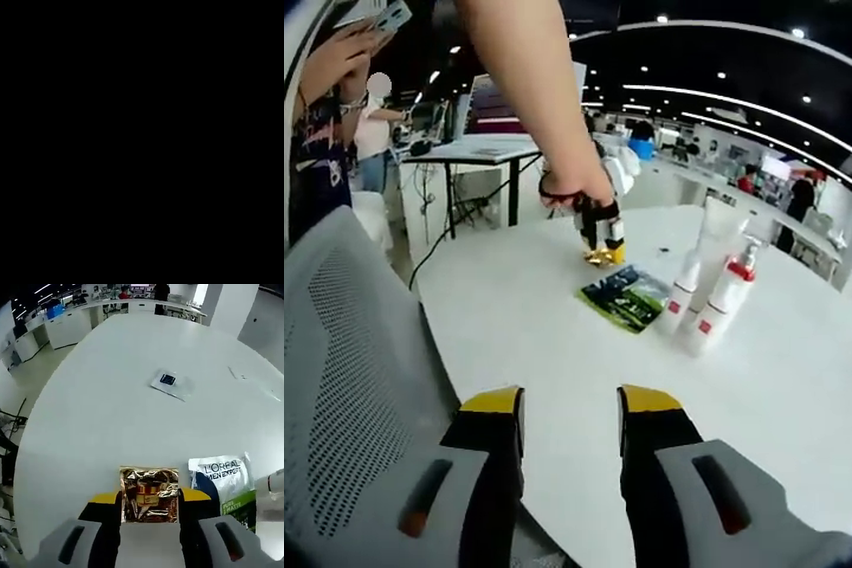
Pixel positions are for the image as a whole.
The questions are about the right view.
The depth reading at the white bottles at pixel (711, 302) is twenty-five centimetres.
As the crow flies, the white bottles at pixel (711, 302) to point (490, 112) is seventy-seven centimetres.
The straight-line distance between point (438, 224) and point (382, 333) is one hundred seventy-two centimetres.
